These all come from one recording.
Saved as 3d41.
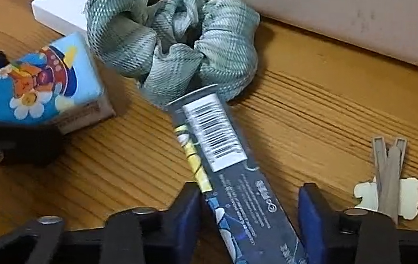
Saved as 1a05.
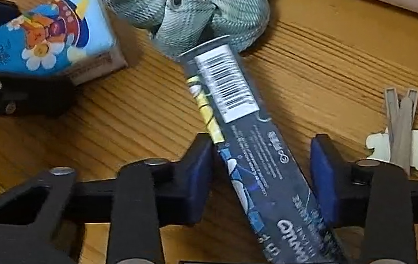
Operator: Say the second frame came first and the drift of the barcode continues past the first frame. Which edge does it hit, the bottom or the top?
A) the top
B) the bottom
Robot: B
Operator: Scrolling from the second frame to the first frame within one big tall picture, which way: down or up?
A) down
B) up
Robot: B
